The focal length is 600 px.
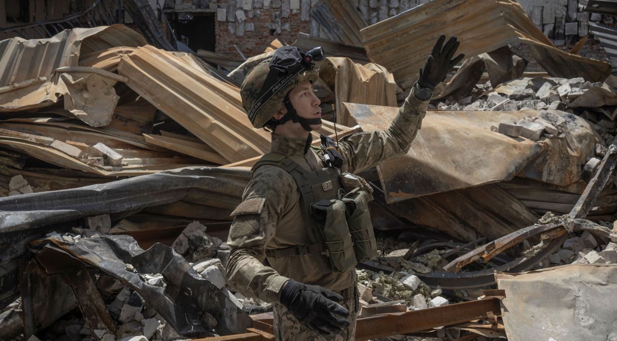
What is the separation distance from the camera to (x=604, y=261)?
4.44m

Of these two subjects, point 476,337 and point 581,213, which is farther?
point 581,213

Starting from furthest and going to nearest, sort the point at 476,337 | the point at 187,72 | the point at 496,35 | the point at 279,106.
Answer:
the point at 496,35 → the point at 187,72 → the point at 476,337 → the point at 279,106

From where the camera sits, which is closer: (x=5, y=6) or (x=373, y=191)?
(x=373, y=191)

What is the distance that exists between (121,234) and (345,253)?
1937 millimetres

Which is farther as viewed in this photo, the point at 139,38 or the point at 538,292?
the point at 139,38

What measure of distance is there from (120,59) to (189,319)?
3.61 meters

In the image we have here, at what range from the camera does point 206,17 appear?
45.4 feet

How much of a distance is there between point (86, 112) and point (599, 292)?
178 inches

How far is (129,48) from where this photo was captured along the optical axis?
248 inches

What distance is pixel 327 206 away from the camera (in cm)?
236

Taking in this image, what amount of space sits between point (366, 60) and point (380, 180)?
4.30 m

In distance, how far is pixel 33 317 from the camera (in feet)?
11.0

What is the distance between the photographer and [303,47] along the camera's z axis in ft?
29.2

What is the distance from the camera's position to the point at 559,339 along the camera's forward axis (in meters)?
3.57

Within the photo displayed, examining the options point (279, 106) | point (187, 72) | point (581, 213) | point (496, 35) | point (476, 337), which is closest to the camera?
point (279, 106)

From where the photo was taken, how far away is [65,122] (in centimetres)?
559

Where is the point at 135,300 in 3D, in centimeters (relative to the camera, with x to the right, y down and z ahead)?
(-104, 79, 359)

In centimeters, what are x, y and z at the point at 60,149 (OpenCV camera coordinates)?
(-213, -18, 511)

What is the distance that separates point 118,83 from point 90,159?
1.35 meters

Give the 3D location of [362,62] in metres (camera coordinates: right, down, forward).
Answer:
(0.82, -1.62, 8.98)

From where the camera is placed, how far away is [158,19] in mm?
12508

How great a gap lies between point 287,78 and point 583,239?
363 centimetres
